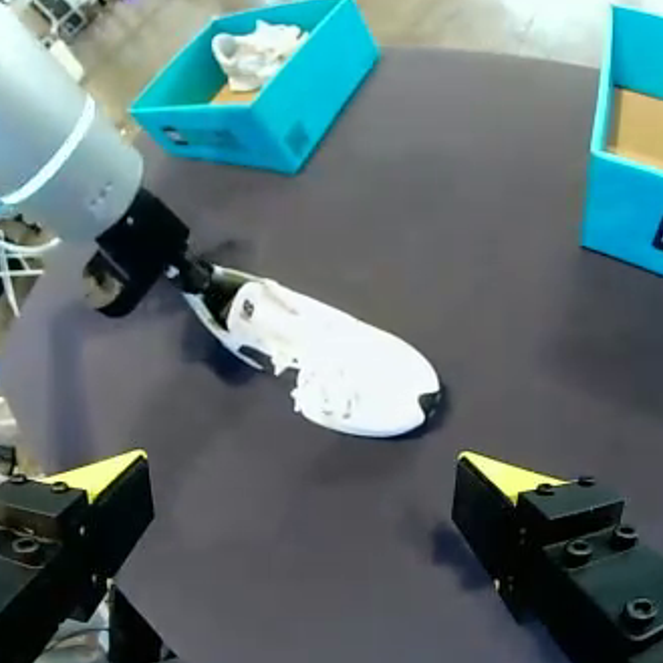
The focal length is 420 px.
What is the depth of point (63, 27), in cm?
543.8
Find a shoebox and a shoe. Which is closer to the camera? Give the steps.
Shoebox: pixel (269, 127), depth ≈ 54.3 cm
Shoe: pixel (363, 383), depth ≈ 36.4 cm
Depths: 36.4 < 54.3
Closer: shoe
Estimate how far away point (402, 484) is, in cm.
37.3
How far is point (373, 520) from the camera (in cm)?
36.8
